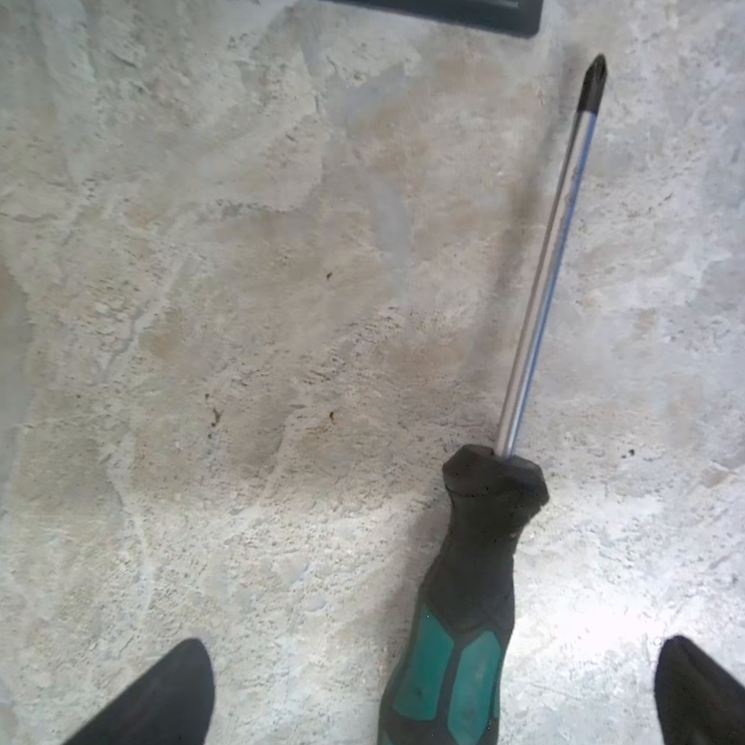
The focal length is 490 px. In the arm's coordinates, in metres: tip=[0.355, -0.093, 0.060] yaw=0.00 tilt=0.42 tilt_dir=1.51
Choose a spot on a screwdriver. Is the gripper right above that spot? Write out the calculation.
Screwdriver: at (439, 708)
Where the gripper would land: (434, 577)
Error right in the picture ~ 0.001 m
Error up in the picture ~ -0.028 m
Picture right, in the arm's axes = (cos(yaw), sin(yaw)) = (cos(0.00), sin(0.00)) = (1.000, 0.000)
Picture up, in the arm's axes = (-sin(yaw), cos(yaw)) = (0.000, 1.000)
Move = error right * picture right + error up * picture up = 0.001 * (1.000, 0.000) + (-0.028) * (0.000, 1.000) = (0.001, -0.028) m
New position = tip + move = (0.355, -0.093) + (0.001, -0.028) = (0.356, -0.121) m
Length of the move = sqrt(0.001**2 + (-0.028)**2) = 0.028 m
Lined up (within 0.02 m)? 0.028 >= 0.02, so no
